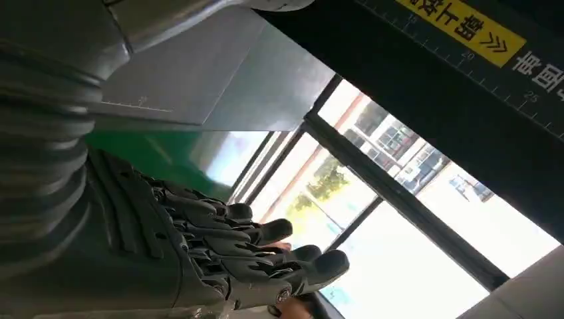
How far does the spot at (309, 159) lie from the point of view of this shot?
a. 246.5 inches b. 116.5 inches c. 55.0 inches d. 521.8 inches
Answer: b
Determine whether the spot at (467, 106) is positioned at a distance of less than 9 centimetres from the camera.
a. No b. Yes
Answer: a
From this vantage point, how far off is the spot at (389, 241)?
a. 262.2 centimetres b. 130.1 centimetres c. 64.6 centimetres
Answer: a
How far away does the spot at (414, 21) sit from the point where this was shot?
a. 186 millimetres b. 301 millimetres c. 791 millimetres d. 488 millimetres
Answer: a
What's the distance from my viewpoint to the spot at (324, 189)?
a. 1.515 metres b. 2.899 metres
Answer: b
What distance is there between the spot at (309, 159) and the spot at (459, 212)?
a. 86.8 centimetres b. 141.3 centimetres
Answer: b
